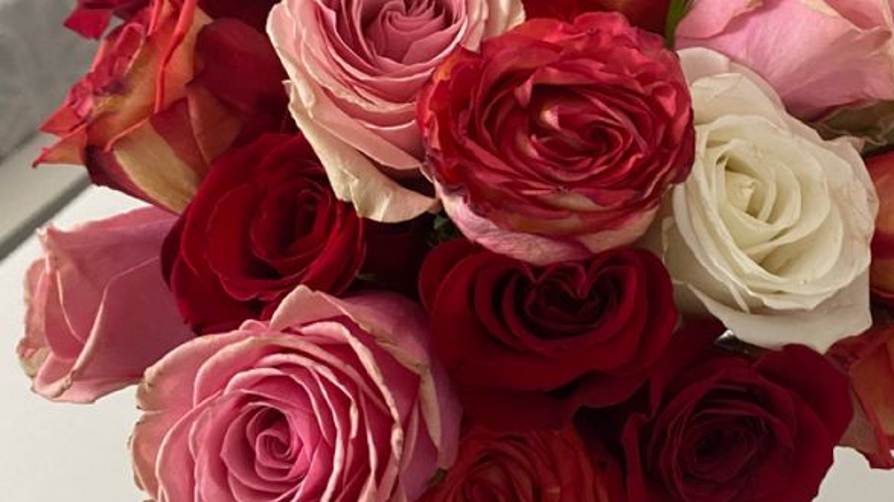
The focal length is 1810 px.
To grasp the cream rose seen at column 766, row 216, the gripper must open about 2 inches.
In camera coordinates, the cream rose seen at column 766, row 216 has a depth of 15 inches.
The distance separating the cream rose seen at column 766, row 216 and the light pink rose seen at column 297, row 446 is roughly 4 inches.
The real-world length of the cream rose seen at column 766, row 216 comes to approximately 3 inches.
